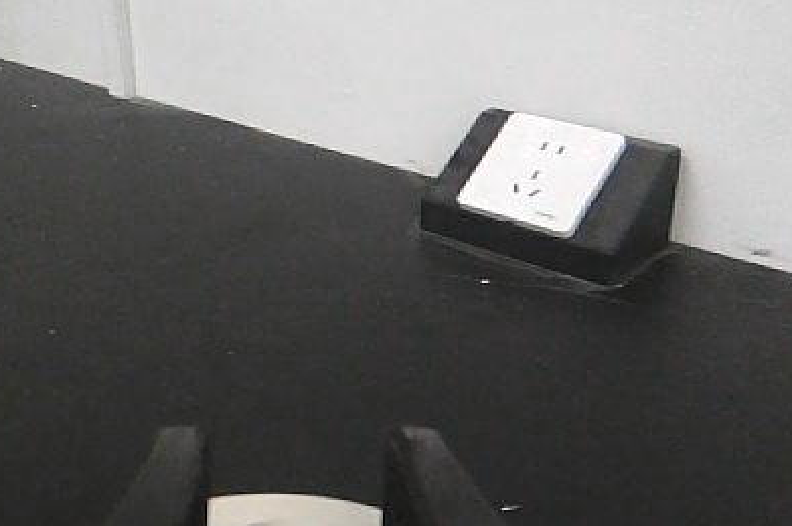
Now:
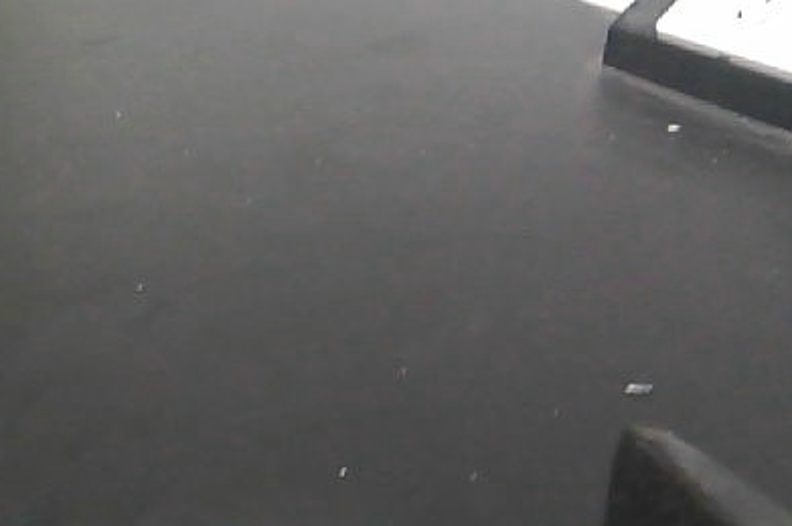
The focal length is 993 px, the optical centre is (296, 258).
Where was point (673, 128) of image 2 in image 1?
[484, 282]
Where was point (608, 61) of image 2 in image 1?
[424, 226]
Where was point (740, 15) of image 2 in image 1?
[516, 188]
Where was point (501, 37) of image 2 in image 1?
[337, 210]
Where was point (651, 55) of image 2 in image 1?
[456, 221]
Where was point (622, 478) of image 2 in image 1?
on the gripper
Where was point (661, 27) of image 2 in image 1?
[460, 199]
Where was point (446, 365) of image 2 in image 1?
hidden
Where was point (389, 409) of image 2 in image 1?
out of view
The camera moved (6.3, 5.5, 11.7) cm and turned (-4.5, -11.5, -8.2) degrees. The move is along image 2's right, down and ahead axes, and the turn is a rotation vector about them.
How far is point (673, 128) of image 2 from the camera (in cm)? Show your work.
Match in image 1: (484, 282)
Lens distortion: small
Corrected for the turn = (484, 282) rotated by (4.5, 11.5, 8.2) degrees = (701, 246)
Shift in y = 246 - 128 = 118 px
Pixels from centre = 246 - 258 = -12 px
Depth = (focal length * move down - pixels from centre * move ahead) / shift = (993 * 5.5 - (-12) * 11.7) / 118 = (5461.5 - (-140.4)) / 118 = 5601.9 / 118 = 47.5 cm
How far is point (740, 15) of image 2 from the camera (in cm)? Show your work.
Match in image 1: (516, 188)
Lens distortion: small
Corrected for the turn = (516, 188) rotated by (4.5, 11.5, 8.2) degrees = (755, 151)
Shift in y = 151 - 15 = 136 px
Pixels from centre = 151 - 258 = -107 px
Depth = (focal length * move down - pixels from centre * move ahead) / shift = (993 * 5.5 - (-107) * 11.7) / 136 = (5461.5 - (-1251.9)) / 136 = 6713.4 / 136 = 49.4 cm
